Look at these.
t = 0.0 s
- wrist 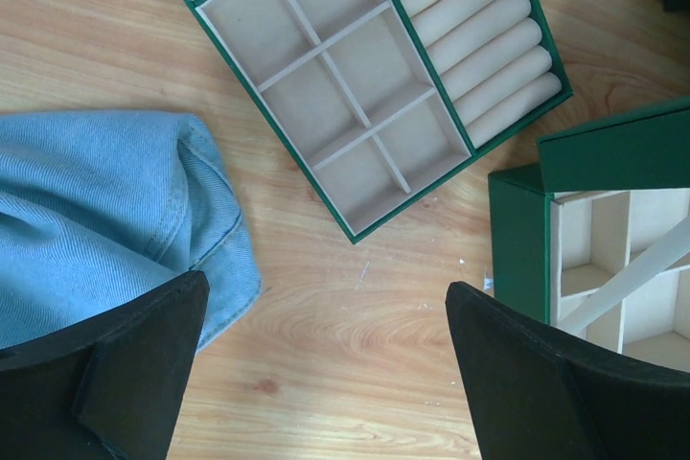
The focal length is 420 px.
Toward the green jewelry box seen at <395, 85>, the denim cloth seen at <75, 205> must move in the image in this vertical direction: up.
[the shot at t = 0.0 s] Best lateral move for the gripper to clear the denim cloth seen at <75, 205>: right.
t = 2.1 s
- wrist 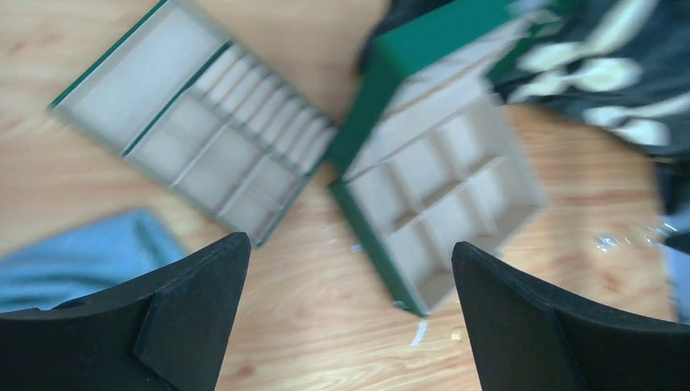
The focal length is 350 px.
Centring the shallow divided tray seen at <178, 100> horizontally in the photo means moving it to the right.
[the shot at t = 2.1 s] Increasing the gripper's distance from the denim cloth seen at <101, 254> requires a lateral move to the right.
